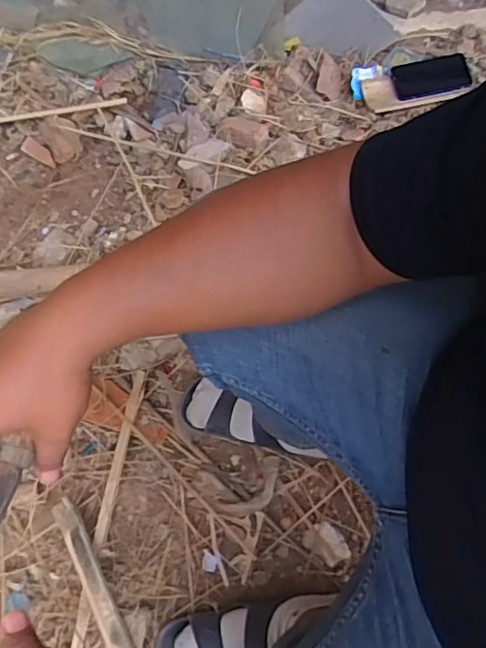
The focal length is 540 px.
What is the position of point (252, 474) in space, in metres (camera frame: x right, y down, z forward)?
(0.014, 0.215, 0.795)

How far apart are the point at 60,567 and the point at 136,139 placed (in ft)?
2.374

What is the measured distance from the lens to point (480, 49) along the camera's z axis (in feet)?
3.267

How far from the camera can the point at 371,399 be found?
0.446m

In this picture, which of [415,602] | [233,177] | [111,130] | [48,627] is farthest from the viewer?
[111,130]

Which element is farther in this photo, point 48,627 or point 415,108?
point 415,108

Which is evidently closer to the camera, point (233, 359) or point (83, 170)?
point (233, 359)

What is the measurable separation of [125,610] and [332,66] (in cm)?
97.4

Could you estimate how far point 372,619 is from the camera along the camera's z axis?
42.0cm

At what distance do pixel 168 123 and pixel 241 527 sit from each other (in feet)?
2.349

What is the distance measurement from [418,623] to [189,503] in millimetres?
423

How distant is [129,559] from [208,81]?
0.839 m

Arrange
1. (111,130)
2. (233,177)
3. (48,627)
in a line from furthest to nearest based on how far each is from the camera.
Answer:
(111,130) → (233,177) → (48,627)

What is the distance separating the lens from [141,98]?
1.050 metres

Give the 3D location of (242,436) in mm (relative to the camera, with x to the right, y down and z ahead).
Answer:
(-1, 155, 768)

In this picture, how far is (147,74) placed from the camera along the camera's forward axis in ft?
3.443

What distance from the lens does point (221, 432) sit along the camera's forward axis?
0.781m

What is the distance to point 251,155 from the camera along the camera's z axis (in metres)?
0.951

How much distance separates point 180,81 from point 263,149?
225 millimetres

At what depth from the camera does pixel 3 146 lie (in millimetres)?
992

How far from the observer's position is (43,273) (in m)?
0.832

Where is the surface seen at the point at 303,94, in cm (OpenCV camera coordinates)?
(11.6, -44.3, 101.6)

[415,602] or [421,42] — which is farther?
[421,42]
